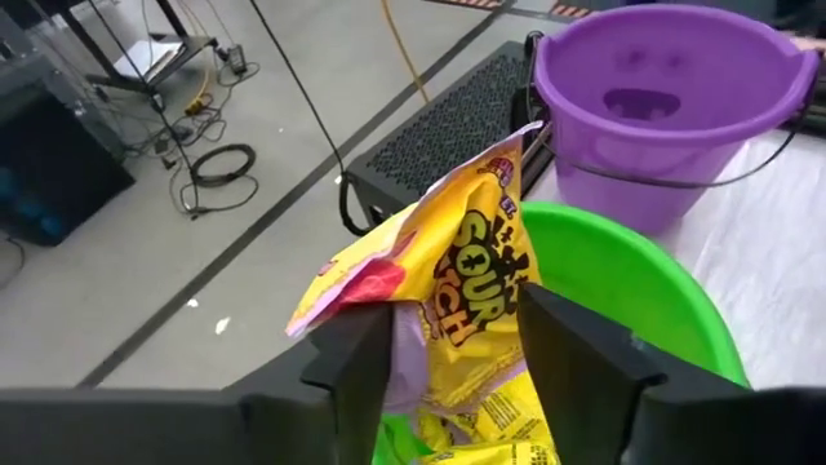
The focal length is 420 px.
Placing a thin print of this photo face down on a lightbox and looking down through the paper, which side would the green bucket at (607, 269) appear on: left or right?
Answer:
Left.
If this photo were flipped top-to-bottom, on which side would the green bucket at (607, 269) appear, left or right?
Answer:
Right.
